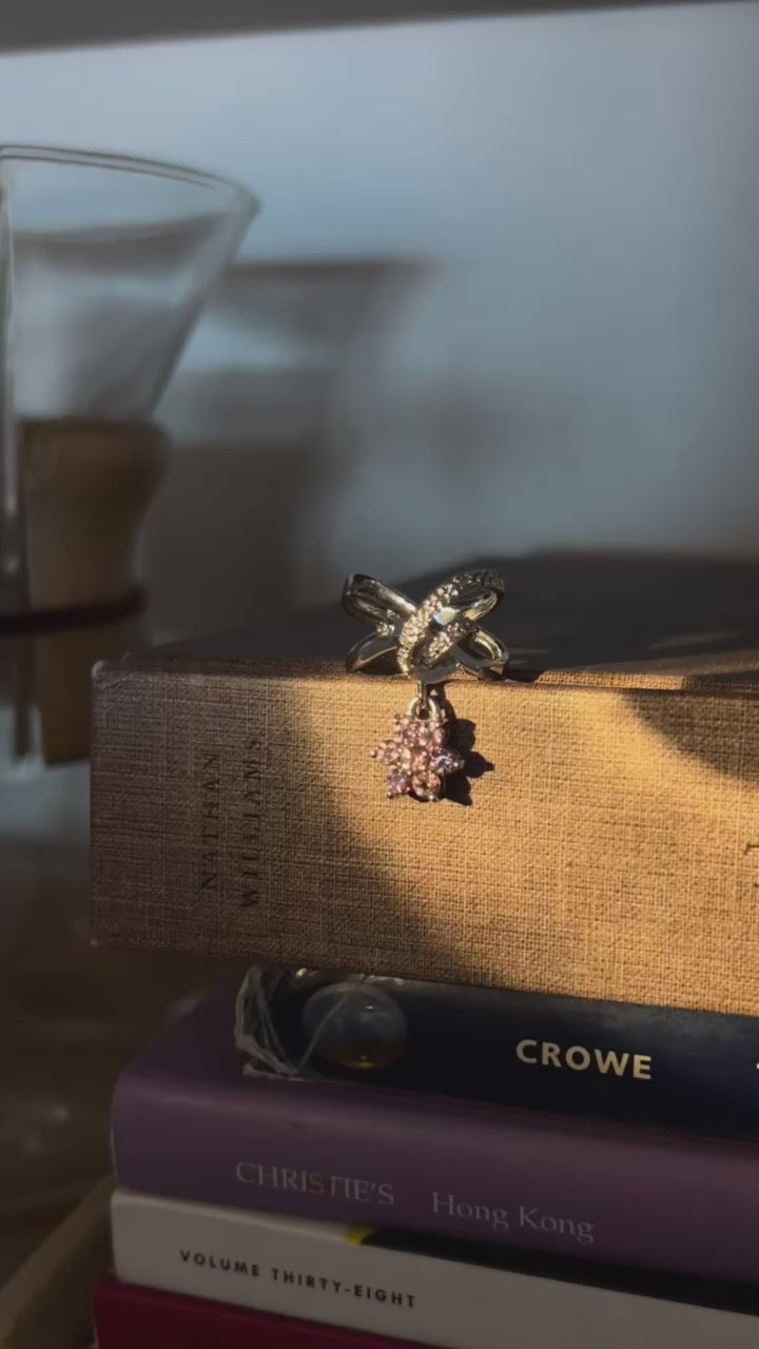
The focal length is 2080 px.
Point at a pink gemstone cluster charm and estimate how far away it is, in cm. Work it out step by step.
Pixel: (419, 753)
Opposite edges: (414, 799), (423, 700)
Apparent span = sqrt((423 - 414)^2 + (799 - 700)^2) = 99 px
True span ≈ 1.1 cm
Depth = focal length * true span / apparent span = 2080 * 1.1 / 99 = 23.1 cm
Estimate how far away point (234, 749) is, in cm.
24.1
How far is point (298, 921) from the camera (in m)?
0.24
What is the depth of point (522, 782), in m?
0.23
